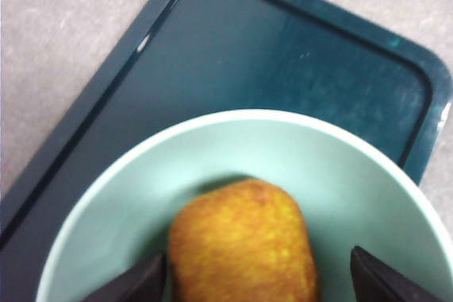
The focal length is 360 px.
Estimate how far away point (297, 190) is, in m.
0.149
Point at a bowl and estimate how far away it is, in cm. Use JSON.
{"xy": [317, 140], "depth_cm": 12.6}
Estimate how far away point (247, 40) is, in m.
0.194
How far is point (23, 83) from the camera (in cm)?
18.4
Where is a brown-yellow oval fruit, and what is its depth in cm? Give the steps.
Position in the image: (247, 276)
Opposite edges: (170, 272), (316, 269)
Apparent size = √((316 - 170)² + (272 - 269)²) = 146 px
Physical size ≈ 5.0 cm
Depth = focal length × physical size / apparent size = 360 × 5.0 / 146 = 12.3 cm
